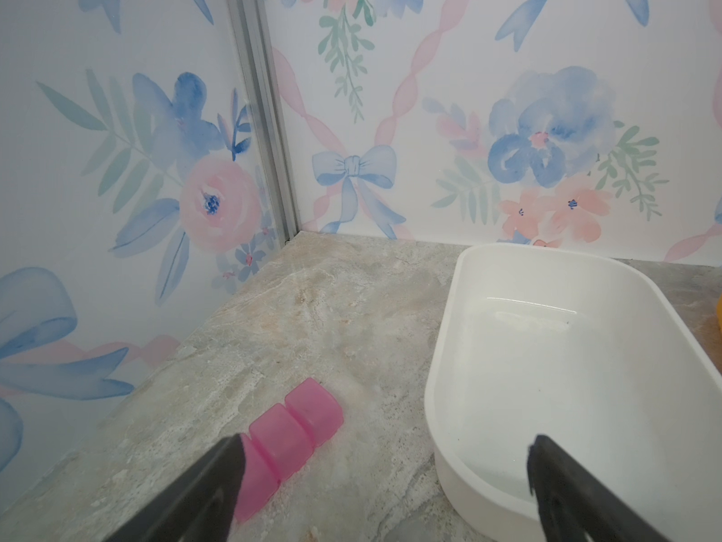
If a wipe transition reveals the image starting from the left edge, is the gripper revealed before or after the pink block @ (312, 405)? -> after
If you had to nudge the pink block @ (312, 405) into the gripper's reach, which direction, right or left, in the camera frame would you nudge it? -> right
